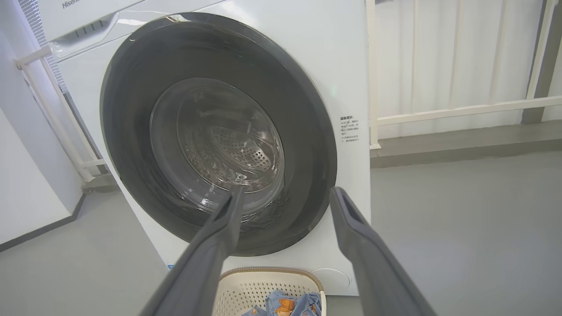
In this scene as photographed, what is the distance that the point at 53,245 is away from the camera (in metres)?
1.175

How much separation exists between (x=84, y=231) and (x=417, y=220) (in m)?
1.730

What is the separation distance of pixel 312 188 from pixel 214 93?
24.6 centimetres

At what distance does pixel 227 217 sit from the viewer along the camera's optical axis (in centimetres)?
9.0

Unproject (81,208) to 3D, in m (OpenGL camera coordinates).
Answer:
(-1.455, -0.248, -1.560)

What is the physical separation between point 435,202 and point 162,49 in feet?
3.294

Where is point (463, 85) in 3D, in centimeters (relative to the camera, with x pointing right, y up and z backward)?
(93.6, 45.4, -106.8)

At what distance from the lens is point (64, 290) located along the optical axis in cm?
83.2

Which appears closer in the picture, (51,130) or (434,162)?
(434,162)

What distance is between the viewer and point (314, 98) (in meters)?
0.311

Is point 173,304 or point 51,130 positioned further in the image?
point 51,130

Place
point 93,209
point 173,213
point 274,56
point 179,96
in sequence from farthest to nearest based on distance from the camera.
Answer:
point 93,209 → point 173,213 → point 179,96 → point 274,56

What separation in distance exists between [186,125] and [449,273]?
780 millimetres

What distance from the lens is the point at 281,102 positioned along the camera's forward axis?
0.337 meters

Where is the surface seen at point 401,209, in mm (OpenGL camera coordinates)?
(489, -138, -861)

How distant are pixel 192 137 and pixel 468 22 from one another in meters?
1.318

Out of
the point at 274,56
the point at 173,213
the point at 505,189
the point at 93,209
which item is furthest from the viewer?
the point at 93,209

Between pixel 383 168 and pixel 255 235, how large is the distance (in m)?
0.957

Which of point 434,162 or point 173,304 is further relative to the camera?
point 434,162

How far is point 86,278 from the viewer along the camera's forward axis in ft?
2.872

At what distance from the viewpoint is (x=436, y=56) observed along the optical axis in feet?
3.444

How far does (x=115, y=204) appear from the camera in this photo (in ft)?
4.915

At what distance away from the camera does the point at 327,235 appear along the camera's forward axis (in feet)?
1.590
